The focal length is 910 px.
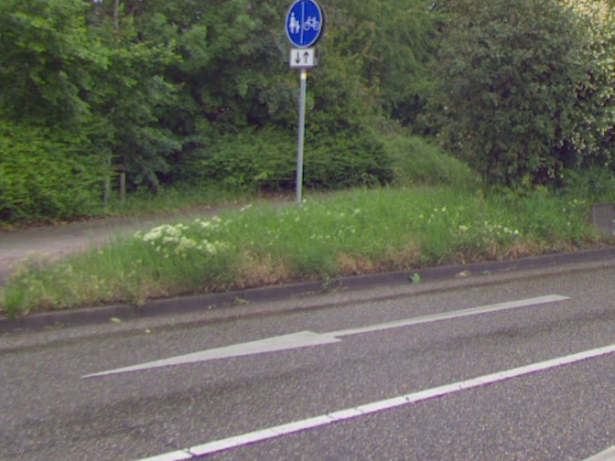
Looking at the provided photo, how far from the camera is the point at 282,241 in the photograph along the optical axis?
9580 millimetres

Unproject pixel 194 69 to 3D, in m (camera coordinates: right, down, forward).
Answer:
(-2.78, -3.90, 22.92)

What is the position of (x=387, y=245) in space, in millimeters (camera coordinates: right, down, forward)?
(898, 158, 10092)

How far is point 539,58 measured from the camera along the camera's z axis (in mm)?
12700

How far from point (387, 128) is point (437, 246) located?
15666 mm

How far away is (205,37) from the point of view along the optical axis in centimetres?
2006

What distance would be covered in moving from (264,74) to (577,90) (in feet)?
27.4

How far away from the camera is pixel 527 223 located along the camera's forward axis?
1158cm

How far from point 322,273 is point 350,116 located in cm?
1231

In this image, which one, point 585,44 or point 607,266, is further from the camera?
point 585,44

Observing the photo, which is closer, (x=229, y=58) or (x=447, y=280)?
(x=447, y=280)

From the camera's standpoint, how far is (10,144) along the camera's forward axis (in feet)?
46.7

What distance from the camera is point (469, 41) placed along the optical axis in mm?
12735

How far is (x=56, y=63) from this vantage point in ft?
46.9

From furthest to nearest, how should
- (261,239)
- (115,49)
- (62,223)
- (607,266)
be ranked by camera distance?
(115,49)
(62,223)
(607,266)
(261,239)

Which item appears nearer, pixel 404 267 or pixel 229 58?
pixel 404 267

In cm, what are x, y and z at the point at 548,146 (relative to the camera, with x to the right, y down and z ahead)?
(358, -118, 1314)

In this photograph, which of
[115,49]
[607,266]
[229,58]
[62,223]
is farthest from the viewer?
[229,58]

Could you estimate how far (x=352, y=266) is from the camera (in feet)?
31.9

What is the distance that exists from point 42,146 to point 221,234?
6089 mm

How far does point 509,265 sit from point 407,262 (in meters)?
1.58

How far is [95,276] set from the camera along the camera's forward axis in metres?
8.31

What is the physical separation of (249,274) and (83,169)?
24.2 ft
